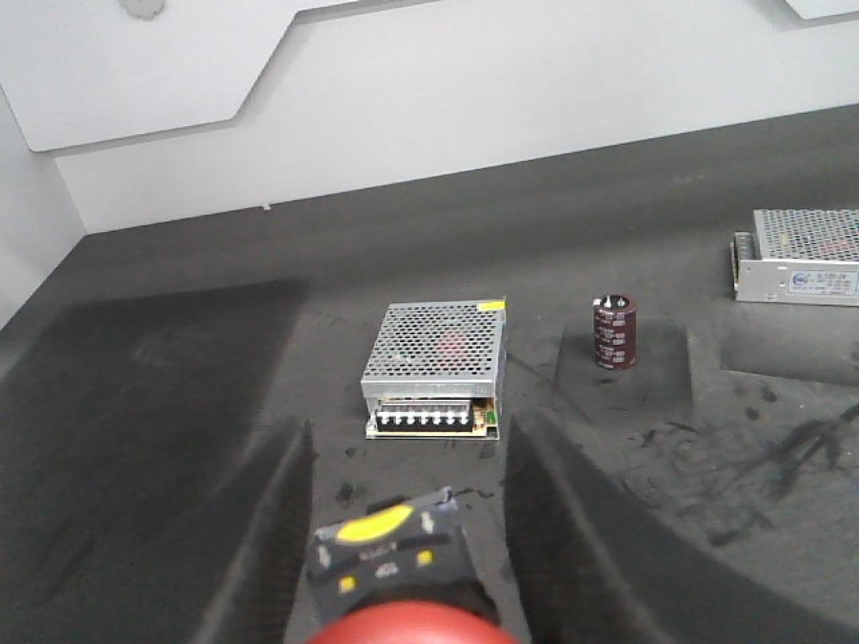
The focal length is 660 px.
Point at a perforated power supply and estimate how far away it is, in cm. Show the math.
Position in the image: (434, 372)
Edge pixels: (364, 370), (502, 370)
Apparent size = 502 - 364 = 138 px
True size: about 9.9 cm
Distance = focal length * true size / apparent size = 660 * 9.9 / 138 = 47.3 cm
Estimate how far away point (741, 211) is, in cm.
69.5
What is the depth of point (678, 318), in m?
0.546
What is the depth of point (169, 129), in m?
0.866
